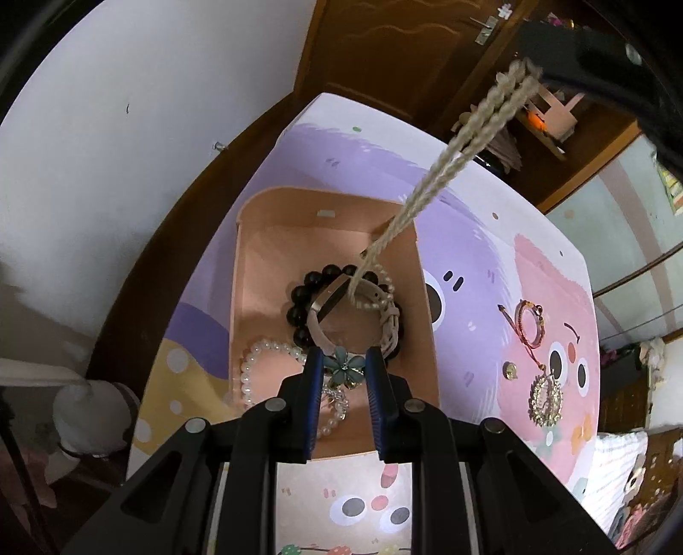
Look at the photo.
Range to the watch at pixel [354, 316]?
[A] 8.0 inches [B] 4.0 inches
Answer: A
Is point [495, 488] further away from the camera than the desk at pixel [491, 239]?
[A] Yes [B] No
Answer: B
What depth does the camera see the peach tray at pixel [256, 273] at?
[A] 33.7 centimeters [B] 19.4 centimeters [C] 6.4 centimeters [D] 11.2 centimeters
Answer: B
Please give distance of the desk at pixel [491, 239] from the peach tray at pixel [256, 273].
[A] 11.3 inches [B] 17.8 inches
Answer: A
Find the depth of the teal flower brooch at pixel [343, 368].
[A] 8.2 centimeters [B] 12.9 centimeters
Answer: B
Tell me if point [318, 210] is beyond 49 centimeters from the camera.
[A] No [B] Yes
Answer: A
